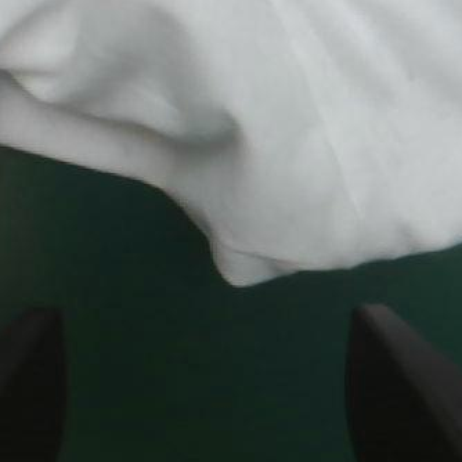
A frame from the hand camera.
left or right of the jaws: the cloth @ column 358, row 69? Right
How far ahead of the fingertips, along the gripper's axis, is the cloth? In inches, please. 2.5 in
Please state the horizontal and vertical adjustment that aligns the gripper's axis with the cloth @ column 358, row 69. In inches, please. Right 1.4 in, up 1.5 in
